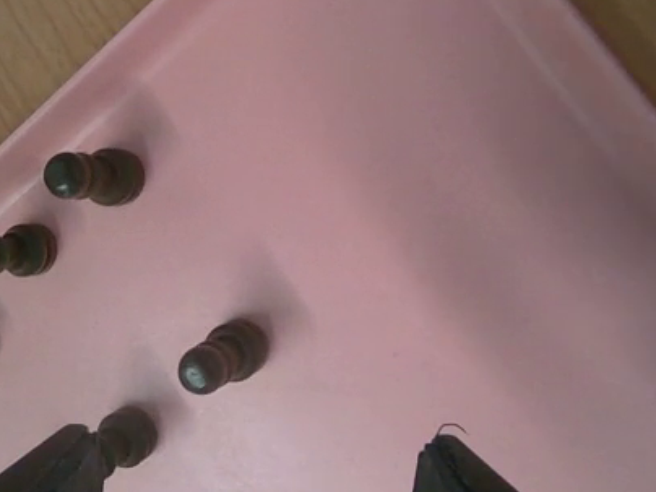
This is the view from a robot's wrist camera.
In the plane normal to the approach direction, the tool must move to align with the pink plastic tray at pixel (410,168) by 1.3 inches right and 0.9 inches up.
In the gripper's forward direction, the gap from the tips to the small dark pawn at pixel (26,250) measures 3.3 inches.
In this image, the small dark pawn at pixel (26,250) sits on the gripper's left.
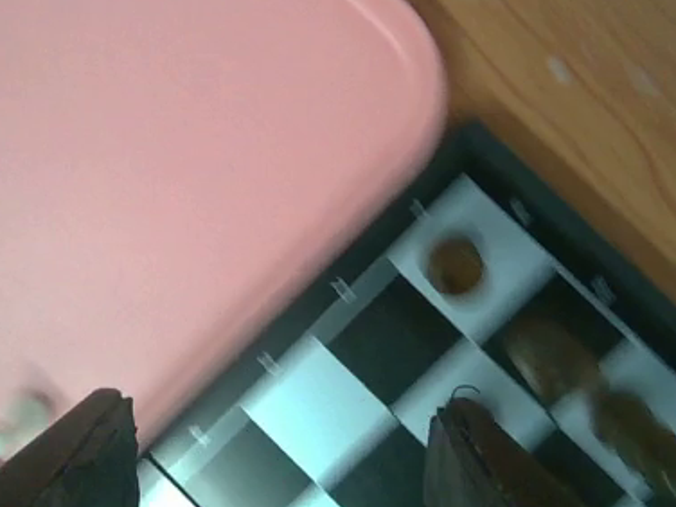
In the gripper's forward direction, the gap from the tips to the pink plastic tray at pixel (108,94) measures 5.8 inches.
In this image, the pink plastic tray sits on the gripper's left.
